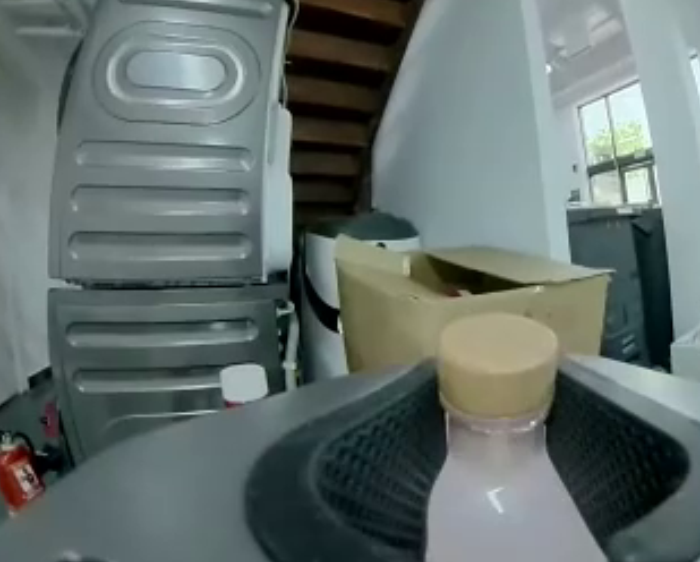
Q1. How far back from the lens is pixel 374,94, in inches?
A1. 72.6

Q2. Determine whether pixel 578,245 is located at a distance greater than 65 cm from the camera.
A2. yes

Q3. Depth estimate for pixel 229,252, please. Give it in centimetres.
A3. 76.9

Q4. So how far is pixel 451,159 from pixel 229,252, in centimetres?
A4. 106.2

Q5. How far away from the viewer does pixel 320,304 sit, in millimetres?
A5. 1520

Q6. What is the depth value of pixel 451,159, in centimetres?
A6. 141.5

